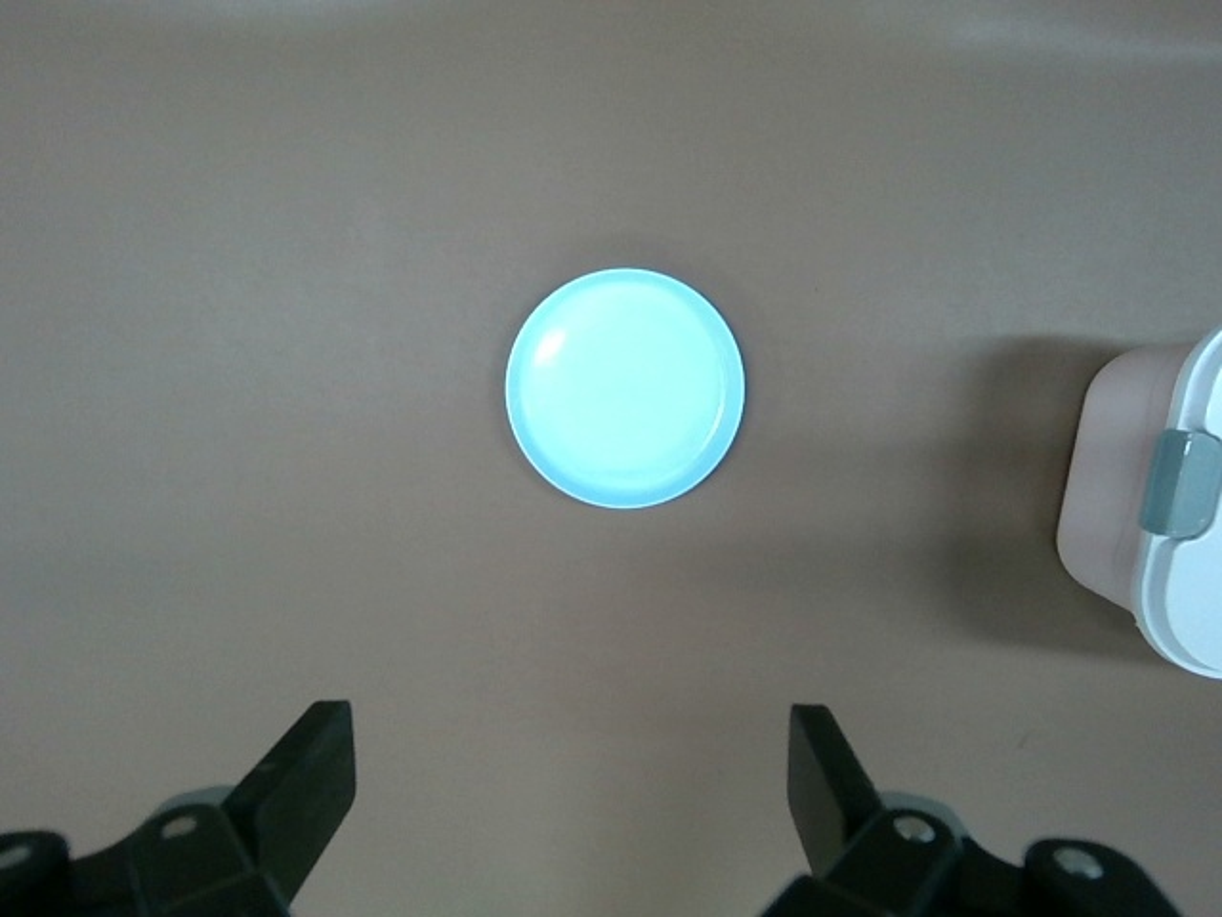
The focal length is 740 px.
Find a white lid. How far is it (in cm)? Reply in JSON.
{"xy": [1177, 587], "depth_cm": 45.6}
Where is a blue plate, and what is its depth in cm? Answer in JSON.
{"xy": [625, 386], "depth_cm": 58.9}
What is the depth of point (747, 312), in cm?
59.0
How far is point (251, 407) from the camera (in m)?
0.598
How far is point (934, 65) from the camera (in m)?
0.567
